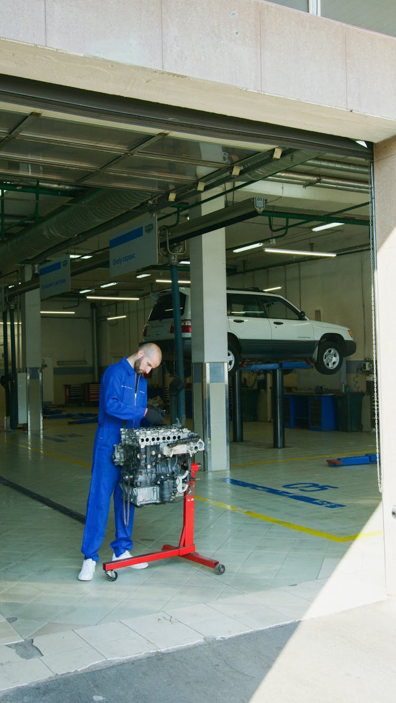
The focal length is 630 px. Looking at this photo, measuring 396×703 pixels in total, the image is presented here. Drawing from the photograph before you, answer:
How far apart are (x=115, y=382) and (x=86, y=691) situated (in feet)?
7.19

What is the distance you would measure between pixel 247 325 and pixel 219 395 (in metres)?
3.32

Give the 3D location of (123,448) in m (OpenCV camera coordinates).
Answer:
(-0.55, 0.71, 4.65)

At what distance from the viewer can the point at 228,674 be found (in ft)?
10.4

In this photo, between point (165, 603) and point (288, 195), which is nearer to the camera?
point (165, 603)

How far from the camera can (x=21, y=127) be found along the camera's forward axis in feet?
16.7

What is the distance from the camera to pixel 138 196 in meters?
7.46

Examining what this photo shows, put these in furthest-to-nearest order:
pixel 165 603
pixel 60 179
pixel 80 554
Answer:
pixel 60 179 → pixel 80 554 → pixel 165 603

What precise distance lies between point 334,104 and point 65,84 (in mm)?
1627

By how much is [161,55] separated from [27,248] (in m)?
7.63

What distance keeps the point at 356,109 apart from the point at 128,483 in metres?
2.99

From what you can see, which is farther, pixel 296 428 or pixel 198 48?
pixel 296 428

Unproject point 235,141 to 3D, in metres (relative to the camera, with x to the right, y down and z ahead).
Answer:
(0.25, -1.40, 4.20)

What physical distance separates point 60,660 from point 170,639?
2.03 ft

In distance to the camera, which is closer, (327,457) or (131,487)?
(131,487)

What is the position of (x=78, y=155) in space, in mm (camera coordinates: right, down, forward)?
(-1132, -1854, 5957)

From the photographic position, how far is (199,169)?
6.49m

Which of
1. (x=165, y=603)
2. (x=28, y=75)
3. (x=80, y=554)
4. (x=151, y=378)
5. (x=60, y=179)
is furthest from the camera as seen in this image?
(x=151, y=378)

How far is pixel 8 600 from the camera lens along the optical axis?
434 centimetres

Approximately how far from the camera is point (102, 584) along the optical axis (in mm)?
4633

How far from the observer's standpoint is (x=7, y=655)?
342 centimetres

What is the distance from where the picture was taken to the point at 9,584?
183 inches

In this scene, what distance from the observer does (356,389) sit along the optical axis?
1603cm
